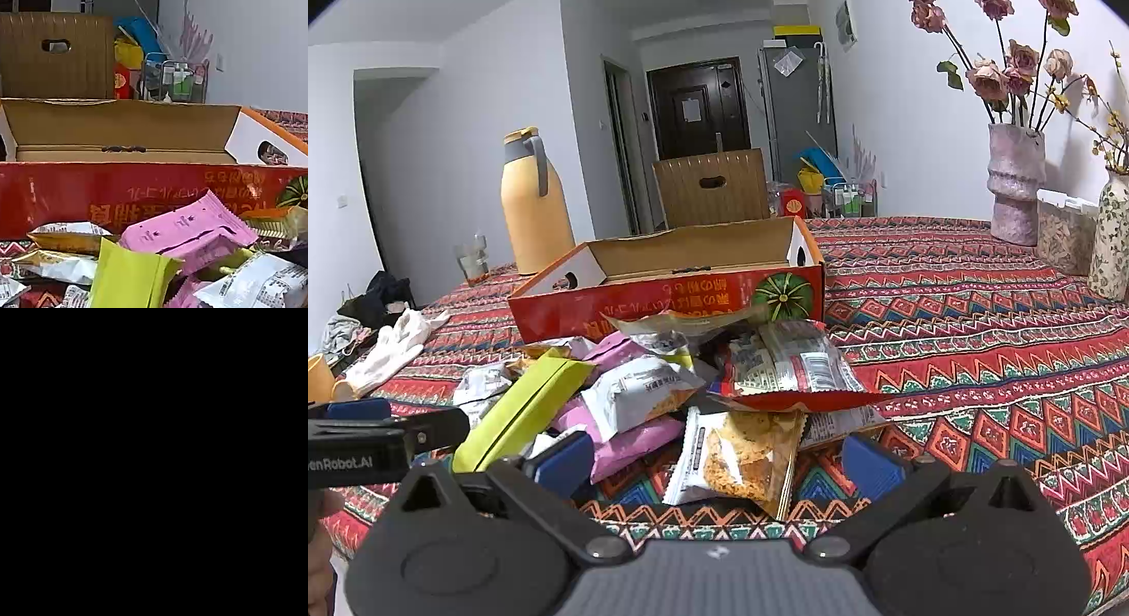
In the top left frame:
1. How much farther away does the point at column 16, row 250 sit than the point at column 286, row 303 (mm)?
Approx. 92 millimetres.
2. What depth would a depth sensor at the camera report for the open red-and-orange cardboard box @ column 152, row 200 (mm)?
Approx. 352 millimetres.
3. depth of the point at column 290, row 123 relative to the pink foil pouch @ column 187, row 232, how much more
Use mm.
Approx. 552 millimetres.
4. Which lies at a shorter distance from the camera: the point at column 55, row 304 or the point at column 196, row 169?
The point at column 55, row 304.
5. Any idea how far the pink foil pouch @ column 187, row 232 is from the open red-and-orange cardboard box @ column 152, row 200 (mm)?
Approx. 54 millimetres.
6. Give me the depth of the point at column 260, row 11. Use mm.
Approx. 1747 millimetres.
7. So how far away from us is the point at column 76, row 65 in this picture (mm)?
Approx. 1328 millimetres.
